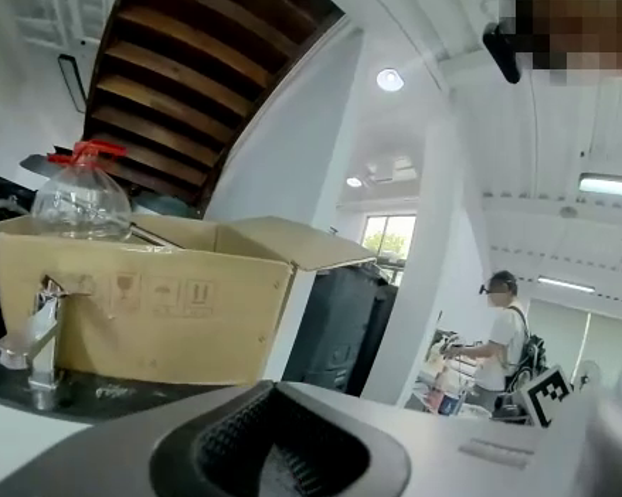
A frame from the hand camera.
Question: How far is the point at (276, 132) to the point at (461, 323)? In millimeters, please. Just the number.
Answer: 5489

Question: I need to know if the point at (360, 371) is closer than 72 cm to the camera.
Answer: No

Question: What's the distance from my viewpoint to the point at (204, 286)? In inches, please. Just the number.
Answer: 12.2

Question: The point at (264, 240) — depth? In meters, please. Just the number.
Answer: 0.579

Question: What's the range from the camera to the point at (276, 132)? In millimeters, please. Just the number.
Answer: 1375

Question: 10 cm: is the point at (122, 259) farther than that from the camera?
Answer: Yes

